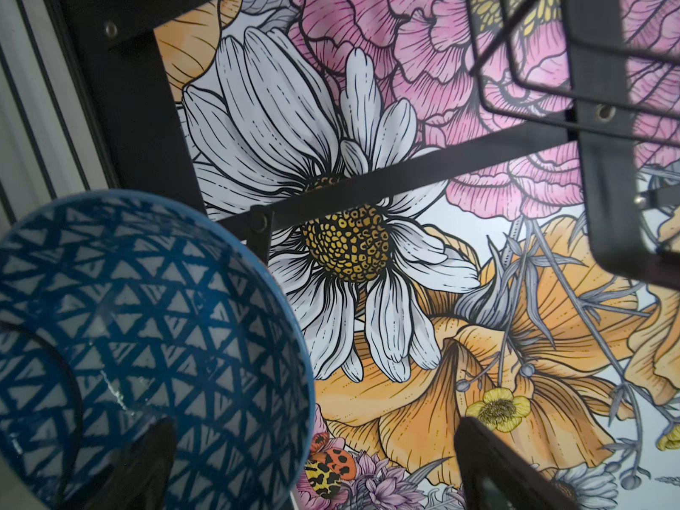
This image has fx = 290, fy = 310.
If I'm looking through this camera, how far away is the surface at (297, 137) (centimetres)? 25.4
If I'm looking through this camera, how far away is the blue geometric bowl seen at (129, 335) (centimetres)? 12.2
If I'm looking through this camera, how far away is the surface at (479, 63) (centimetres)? 23.0
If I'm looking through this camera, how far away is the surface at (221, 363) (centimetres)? 12.9
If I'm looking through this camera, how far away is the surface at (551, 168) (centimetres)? 25.7
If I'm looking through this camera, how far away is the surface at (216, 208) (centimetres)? 27.5
